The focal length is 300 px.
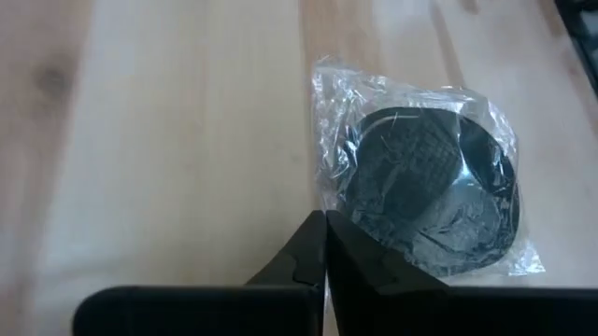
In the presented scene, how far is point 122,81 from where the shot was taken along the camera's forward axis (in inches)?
4.35

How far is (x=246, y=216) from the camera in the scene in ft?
0.357

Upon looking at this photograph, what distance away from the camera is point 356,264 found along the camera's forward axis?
6.8cm

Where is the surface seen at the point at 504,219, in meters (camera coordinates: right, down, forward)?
(0.097, 0.023, 0.143)

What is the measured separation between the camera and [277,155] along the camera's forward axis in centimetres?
12.1

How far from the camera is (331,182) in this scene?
12.5 cm

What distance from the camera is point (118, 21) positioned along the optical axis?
118 millimetres

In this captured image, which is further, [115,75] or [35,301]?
[115,75]

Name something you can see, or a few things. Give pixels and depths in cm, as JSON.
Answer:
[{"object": "disc", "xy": [425, 190], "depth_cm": 13.4}]

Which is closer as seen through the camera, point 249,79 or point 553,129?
point 249,79

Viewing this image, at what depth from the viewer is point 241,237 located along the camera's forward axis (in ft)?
0.347

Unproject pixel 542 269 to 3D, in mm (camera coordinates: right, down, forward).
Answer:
(119, 49, 148)

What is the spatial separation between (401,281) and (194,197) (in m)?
0.074

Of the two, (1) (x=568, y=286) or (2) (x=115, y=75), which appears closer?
(2) (x=115, y=75)

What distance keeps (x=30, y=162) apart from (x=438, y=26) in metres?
0.213

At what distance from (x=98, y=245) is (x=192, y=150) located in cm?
4.2

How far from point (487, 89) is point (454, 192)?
0.085 metres

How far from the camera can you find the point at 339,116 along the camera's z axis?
0.137m
